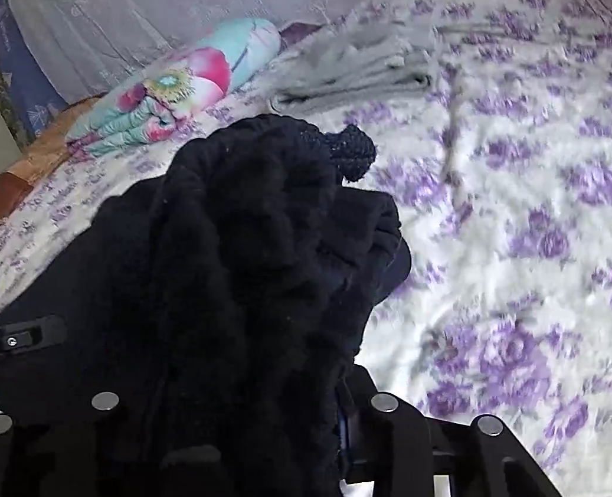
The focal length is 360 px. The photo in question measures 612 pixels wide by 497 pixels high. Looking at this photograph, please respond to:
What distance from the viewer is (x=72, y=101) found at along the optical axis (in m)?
1.062

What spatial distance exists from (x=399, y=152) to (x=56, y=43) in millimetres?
1255

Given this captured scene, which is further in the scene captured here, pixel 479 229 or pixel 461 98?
pixel 461 98

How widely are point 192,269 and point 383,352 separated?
4.25 inches

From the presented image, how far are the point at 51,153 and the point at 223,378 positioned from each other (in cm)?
96.5

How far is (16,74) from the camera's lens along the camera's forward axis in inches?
44.77

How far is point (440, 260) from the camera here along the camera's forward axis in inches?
8.10

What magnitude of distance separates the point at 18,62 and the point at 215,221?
70.52 inches

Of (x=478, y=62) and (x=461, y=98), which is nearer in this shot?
(x=461, y=98)

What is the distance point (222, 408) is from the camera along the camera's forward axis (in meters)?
0.083

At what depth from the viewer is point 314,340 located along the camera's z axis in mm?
100

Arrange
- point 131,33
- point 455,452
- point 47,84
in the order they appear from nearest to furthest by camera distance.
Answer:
point 455,452 → point 131,33 → point 47,84

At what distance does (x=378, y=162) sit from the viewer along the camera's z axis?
30.2 cm

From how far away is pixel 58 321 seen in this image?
18.4 centimetres

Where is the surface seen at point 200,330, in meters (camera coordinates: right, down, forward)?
(-0.029, 0.023, 0.097)

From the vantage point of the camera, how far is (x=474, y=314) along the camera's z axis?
0.172m

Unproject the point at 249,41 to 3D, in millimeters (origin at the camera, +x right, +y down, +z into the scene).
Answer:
(-109, -455, 698)

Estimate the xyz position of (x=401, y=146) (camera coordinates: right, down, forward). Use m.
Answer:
(0.088, -0.090, 0.313)

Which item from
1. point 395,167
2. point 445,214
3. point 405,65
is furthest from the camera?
point 405,65

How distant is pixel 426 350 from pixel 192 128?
52.4 cm

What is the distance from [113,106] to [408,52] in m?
0.545

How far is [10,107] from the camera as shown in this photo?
1282 mm

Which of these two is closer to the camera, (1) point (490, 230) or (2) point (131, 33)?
(1) point (490, 230)
